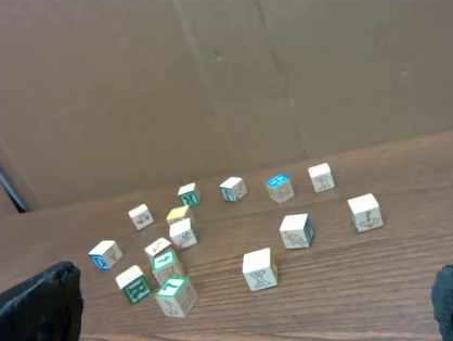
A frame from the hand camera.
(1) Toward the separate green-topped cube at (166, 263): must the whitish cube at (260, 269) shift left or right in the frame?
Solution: Left
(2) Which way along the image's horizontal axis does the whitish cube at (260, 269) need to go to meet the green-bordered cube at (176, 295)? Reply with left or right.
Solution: Left
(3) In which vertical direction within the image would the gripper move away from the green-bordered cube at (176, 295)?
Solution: Up
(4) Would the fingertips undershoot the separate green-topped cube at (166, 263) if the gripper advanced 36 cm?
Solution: No
